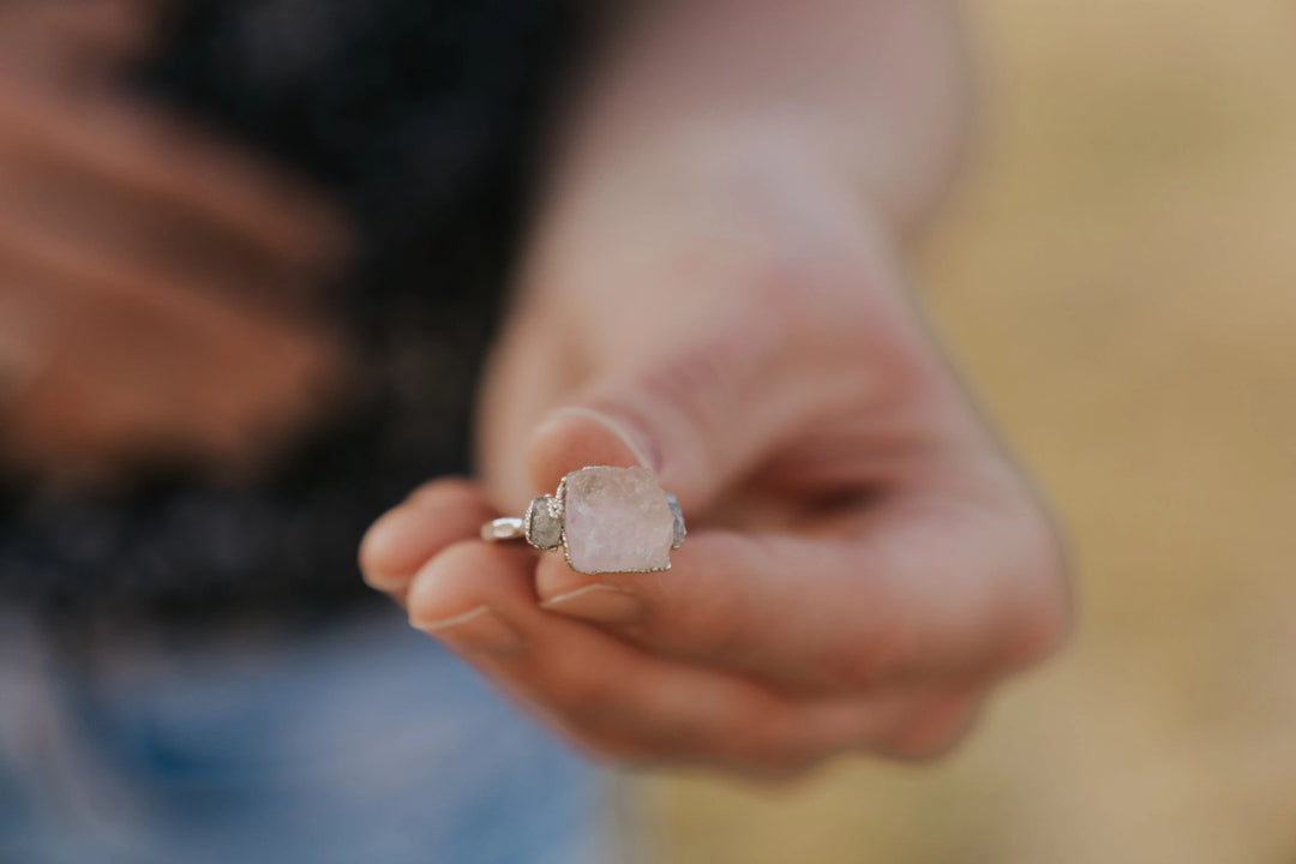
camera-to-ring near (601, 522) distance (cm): 16.1
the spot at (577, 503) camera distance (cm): 16.5
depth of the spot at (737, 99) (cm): 24.1
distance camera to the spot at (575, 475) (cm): 16.6
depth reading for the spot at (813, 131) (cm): 23.9
